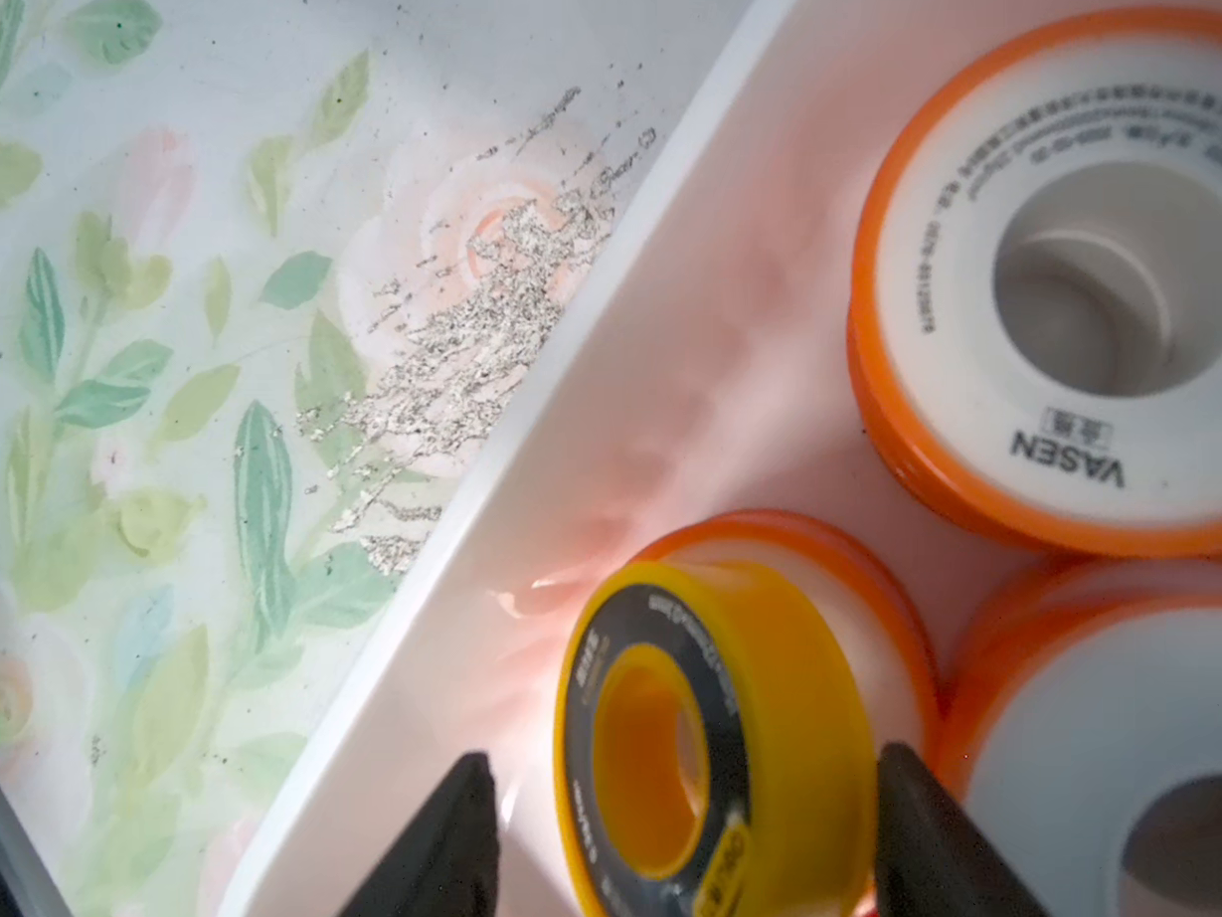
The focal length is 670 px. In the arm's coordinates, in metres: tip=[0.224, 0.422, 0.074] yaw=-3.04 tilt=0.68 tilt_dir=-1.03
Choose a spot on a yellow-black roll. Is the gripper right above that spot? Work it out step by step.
Yellow-black roll: pixel (715, 745)
Going straight down, the gripper lands at: (669, 774)
Error right in the picture ~ 0.010 m
Error up in the picture ~ 0.008 m
Picture right, in the arm's axes = (cos(yaw), sin(yaw)) = (cos(-3.04), sin(-3.04)) = (-0.995, -0.101)
Picture up, in the arm's axes = (-sin(yaw), cos(yaw)) = (0.101, -0.995)
Move = error right * picture right + error up * picture up = 0.010 * (-0.995, -0.101) + 0.008 * (0.101, -0.995) = (-0.009, -0.009) m
New position = tip + move = (0.224, 0.422) + (-0.009, -0.009) = (0.215, 0.413) m
Distance to move = sqrt((-0.009)**2 + (-0.009)**2) = 0.013 m
Lined up (within 0.02 m)? 0.013 < 0.02, so yes
